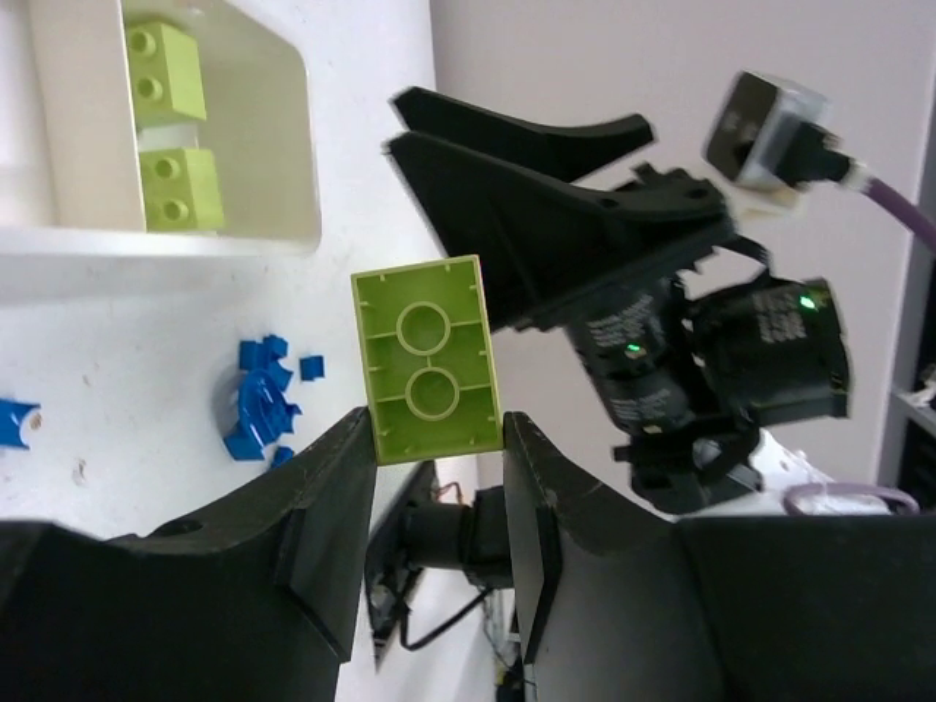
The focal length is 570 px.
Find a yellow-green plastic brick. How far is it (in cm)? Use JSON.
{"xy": [424, 332], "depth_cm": 14.2}
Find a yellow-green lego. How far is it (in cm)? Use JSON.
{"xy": [180, 176], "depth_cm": 21.8}
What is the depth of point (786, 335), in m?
0.25
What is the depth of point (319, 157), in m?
0.40
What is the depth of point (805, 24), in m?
0.60
